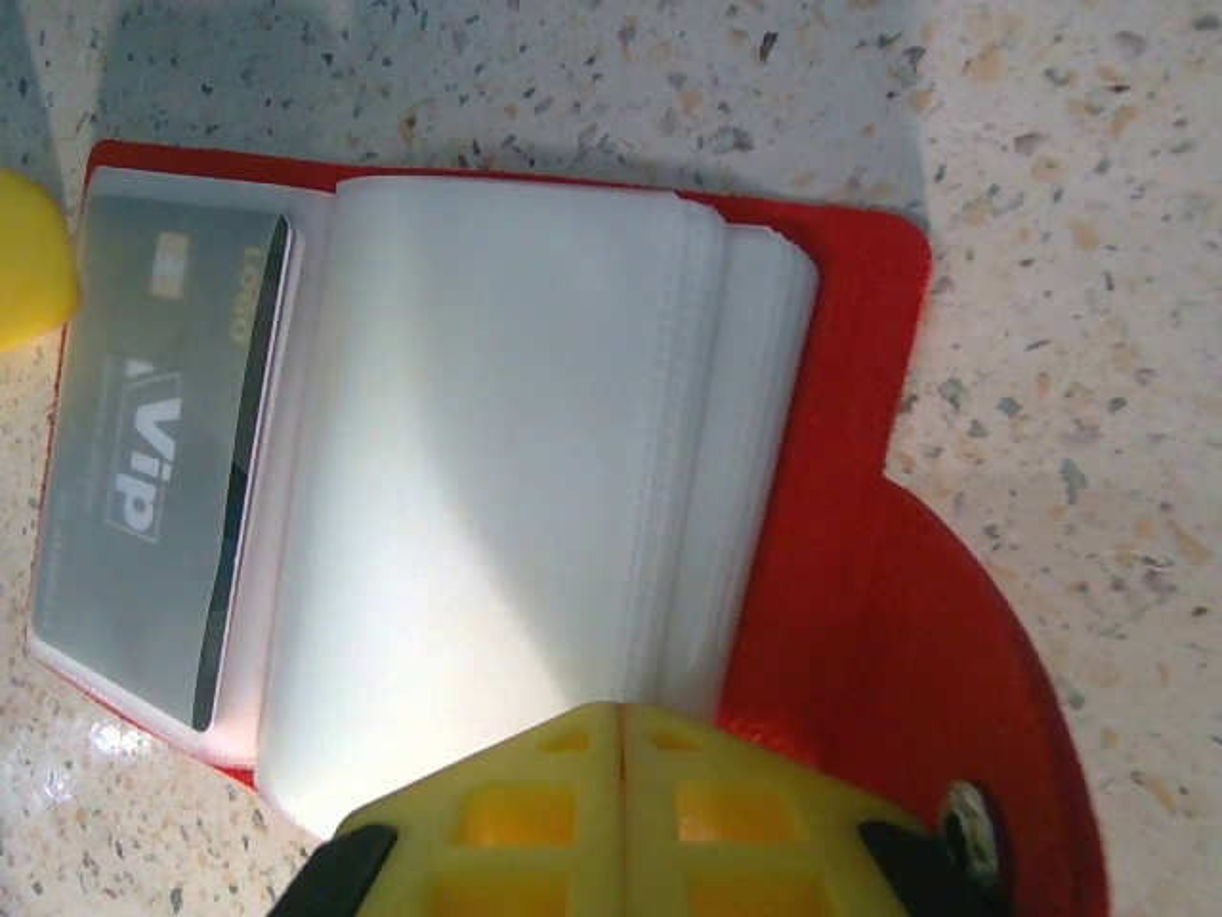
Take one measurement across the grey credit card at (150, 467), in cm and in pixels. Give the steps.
True span ≈ 8.5 cm
Edges: (118, 682), (190, 206)
Span in pixels = sqrt((190 - 118)^2 + (682 - 206)^2) = 481 px
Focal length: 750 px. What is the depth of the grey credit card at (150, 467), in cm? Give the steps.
Depth = focal length * true span / span in pixels = 750 * 8.5 / 481 = 13.3 cm
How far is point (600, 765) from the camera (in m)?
0.074
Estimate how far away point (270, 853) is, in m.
0.131
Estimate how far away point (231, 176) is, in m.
0.131
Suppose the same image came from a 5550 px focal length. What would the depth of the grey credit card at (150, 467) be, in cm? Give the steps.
Depth = focal length * true span / span in pixels = 5550 * 8.5 / 481 = 98.1 cm
